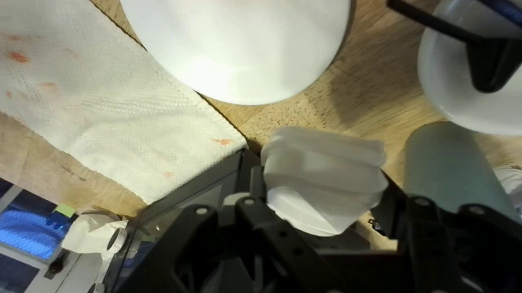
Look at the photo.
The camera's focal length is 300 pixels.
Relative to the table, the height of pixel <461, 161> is 6 centimetres.
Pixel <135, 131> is 0 centimetres above the table.
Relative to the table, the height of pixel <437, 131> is 2 centimetres.
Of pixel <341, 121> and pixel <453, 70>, pixel <453, 70> is higher.
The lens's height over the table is 23 centimetres.
